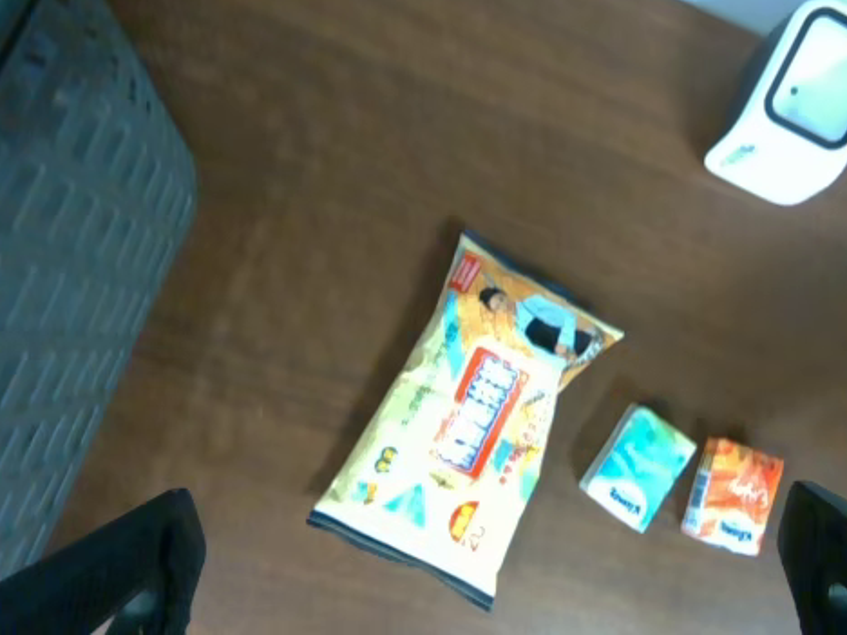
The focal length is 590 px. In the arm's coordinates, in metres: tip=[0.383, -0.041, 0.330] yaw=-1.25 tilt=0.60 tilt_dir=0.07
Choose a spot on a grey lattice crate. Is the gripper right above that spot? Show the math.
Grey lattice crate: at (57, 181)
Where the gripper would land: (418, 416)
Error right in the picture ≈ -0.149 m
Error up in the picture ≈ 0.099 m
Picture right, in the arm's axes = (cos(yaw), sin(yaw)) = (cos(-1.25), sin(-1.25)) = (0.315, -0.949)
Picture up, in the arm's axes = (-sin(yaw), cos(yaw)) = (0.949, 0.315)
Move = error right * picture right + error up * picture up = -0.149 * (0.315, -0.949) + 0.099 * (0.949, 0.315) = (0.047, 0.173) m
Target = tip + move = (0.383, -0.041) + (0.047, 0.173) = (0.430, 0.132) m
Length of the move = sqrt(0.047^2 + 0.173^2) = 0.179 m
Lined up (within 0.02 m)? 0.179 >= 0.02, so no
